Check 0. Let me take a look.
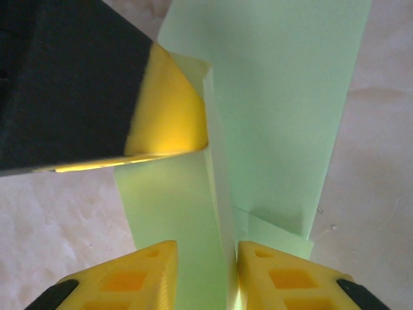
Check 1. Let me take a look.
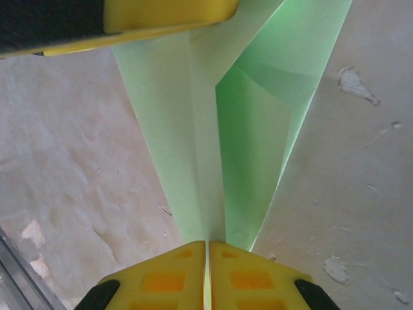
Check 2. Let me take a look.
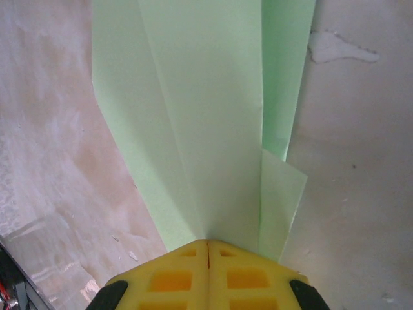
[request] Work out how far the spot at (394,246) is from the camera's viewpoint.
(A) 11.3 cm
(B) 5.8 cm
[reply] B
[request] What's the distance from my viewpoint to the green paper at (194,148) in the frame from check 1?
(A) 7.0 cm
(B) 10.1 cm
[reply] B
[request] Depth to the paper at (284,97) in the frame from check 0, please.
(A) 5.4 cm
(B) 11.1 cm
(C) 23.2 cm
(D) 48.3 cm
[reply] B
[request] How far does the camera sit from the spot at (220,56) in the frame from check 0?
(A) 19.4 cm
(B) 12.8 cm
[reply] B
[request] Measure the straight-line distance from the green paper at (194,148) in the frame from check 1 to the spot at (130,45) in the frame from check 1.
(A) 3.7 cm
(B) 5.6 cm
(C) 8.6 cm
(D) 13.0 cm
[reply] B
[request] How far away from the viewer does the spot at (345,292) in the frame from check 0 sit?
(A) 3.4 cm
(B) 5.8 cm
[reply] B
